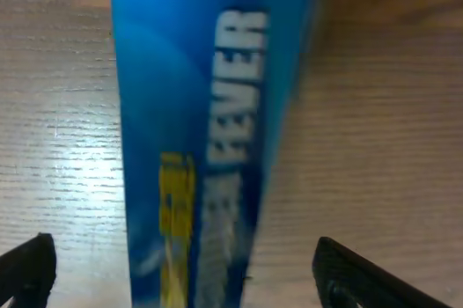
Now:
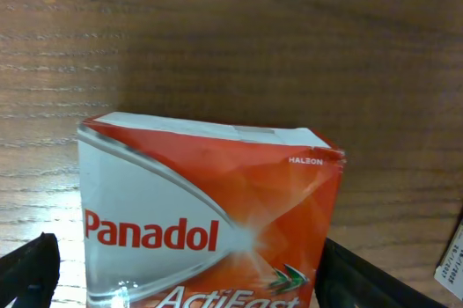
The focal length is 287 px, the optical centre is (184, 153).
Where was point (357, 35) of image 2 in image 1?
out of view
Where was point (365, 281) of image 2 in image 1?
on the gripper
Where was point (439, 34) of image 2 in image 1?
out of view
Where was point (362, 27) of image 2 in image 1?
out of view
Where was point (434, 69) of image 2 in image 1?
out of view
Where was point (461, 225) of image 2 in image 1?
out of view
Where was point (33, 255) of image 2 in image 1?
on the gripper
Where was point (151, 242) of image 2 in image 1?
out of view
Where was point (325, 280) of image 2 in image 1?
on the gripper
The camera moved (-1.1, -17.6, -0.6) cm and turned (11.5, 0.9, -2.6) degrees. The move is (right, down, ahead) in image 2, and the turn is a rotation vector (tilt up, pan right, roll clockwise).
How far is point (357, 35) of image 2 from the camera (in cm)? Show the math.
Same point in image 1: out of view, so can't triangulate
Depth by eye ≈ 9.8 cm
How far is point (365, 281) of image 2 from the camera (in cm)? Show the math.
Same point in image 1: it moves with the camera, so can't triangulate
Depth by eye ≈ 6.7 cm
